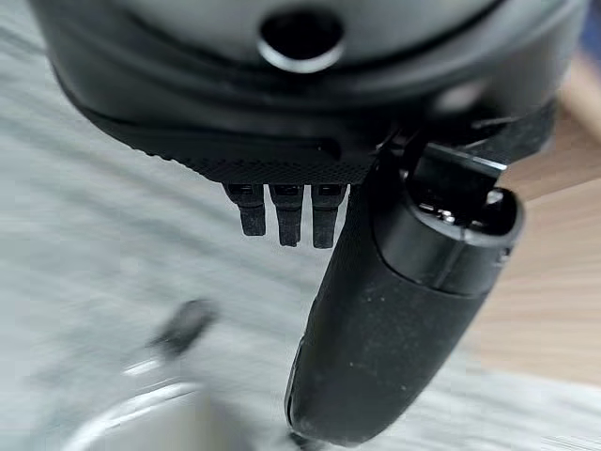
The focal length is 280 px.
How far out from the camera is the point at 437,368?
71 mm

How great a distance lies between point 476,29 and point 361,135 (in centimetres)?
2.2

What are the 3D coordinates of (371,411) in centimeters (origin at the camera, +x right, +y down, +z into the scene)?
(1.6, 4.8, 7.9)

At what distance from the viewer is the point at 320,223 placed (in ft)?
0.56

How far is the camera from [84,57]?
1.73 inches

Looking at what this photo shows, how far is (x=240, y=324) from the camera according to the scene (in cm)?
60.9

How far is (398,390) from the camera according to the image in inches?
2.89

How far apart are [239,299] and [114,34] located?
61.2cm

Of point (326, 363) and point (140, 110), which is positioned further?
point (326, 363)

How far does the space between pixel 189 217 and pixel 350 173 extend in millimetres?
601

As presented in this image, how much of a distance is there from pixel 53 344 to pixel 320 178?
0.66m

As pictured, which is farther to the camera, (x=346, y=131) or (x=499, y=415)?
(x=499, y=415)

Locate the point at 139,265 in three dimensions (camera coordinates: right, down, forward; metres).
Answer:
(-0.340, 0.056, 0.560)

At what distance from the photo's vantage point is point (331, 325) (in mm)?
72

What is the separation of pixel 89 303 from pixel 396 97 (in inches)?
25.75

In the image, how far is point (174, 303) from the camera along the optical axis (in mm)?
570

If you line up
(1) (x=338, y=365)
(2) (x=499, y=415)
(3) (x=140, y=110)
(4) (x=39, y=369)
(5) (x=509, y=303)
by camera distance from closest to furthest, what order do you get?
(3) (x=140, y=110)
(1) (x=338, y=365)
(4) (x=39, y=369)
(5) (x=509, y=303)
(2) (x=499, y=415)

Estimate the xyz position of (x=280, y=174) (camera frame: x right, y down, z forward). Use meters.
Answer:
(-0.009, -0.016, 0.072)

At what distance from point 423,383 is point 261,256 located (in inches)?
23.29

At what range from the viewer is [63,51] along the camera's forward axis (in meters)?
0.04

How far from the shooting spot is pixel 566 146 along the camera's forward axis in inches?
25.00

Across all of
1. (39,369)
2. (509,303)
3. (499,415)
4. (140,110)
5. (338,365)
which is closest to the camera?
(140,110)
